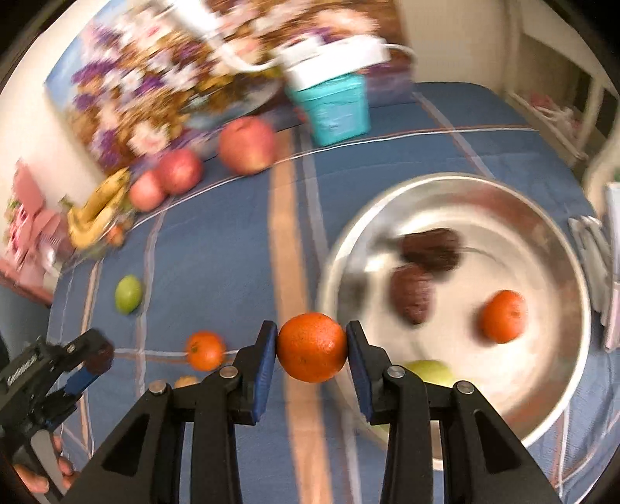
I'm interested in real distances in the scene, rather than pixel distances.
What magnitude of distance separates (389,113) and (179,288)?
0.35 m

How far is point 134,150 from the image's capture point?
29.5 cm

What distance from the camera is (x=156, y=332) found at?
225mm

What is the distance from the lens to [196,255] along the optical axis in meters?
0.25

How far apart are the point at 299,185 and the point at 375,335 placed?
0.553ft

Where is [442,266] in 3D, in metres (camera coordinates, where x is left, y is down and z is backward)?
(-0.100, 0.000, -0.158)

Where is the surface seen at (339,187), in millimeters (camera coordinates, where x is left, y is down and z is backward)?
(-31, -78, -226)

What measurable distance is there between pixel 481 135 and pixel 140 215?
54.5 cm

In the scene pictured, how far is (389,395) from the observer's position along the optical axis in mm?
69

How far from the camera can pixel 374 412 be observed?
6.3 cm

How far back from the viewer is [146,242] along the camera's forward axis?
0.29 metres

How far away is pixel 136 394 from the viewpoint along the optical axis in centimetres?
19.8

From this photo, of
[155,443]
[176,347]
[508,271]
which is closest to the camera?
[155,443]

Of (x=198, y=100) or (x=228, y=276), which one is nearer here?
(x=228, y=276)

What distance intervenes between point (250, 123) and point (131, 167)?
0.27 metres

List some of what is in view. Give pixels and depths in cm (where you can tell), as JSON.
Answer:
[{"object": "green fruit", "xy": [128, 294], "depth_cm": 23.3}, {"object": "silver plate", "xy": [543, 217]}]

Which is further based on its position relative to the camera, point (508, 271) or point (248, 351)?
point (508, 271)

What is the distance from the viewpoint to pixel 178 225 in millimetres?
282
